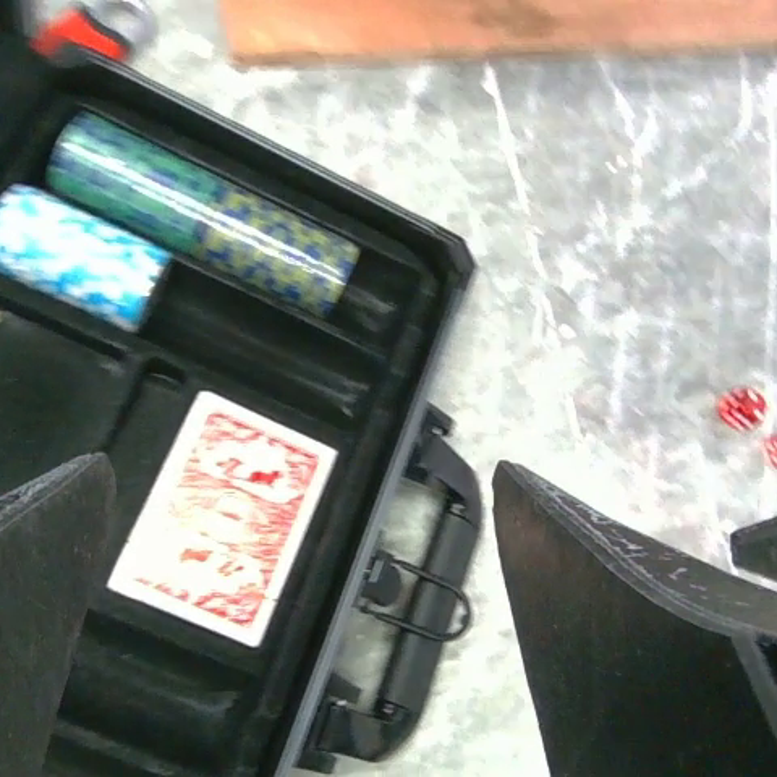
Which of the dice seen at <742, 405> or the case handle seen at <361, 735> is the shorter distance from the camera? the case handle
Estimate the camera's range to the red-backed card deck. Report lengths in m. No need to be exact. about 0.29 m
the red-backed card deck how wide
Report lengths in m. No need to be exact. about 0.07 m
